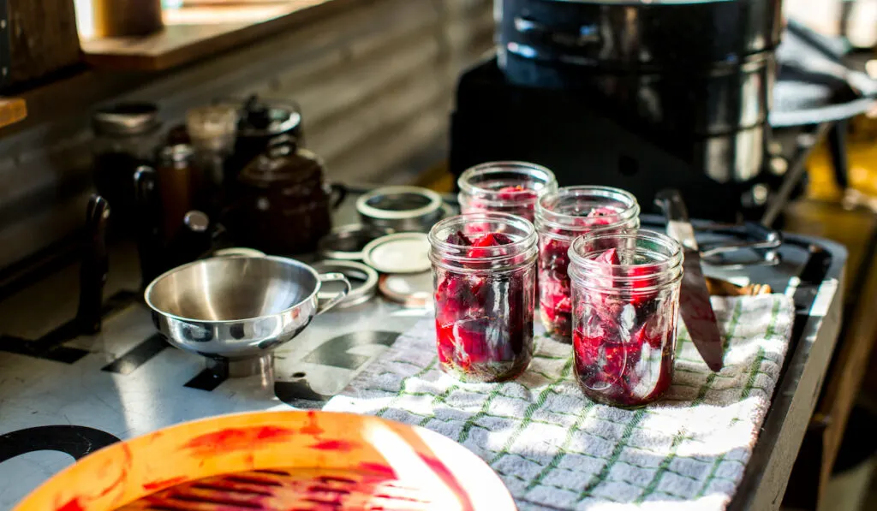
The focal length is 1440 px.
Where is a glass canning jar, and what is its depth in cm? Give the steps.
Pixel: (625, 314)
Opposite edges: (623, 407), (627, 231)
Size in pixels = √((627 − 623)² + (407 − 231)²) = 176 px
True size ≈ 12.9 cm
Distance from the camera = focal length × true size ÷ size in pixels = 1440 × 12.9 ÷ 176 = 105.5 cm
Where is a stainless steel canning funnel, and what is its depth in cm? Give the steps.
Pixel: (238, 306)
Opposite edges: (153, 314), (346, 294)
Size in pixels = √((346 − 153)² + (314 − 294)²) = 194 px
True size ≈ 15.8 cm
Distance from the camera = focal length × true size ÷ size in pixels = 1440 × 15.8 ÷ 194 = 117.3 cm
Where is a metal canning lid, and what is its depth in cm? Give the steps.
Pixel: (399, 204)
Opposite edges: (356, 205), (442, 202)
Size in pixels = √((442 − 356)² + (205 − 202)²) = 86 px
True size ≈ 8.7 cm
Distance from the camera = focal length × true size ÷ size in pixels = 1440 × 8.7 ÷ 86 = 145.7 cm
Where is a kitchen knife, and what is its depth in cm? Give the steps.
Pixel: (692, 282)
Opposite edges: (669, 189), (715, 370)
Size in pixels = √((715 − 669)² + (370 − 189)²) = 187 px
True size ≈ 15.3 cm
Distance from the camera = focal length × true size ÷ size in pixels = 1440 × 15.3 ÷ 187 = 117.8 cm
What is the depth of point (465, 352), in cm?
110.6
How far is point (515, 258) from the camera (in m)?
1.098
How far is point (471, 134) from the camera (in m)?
1.482
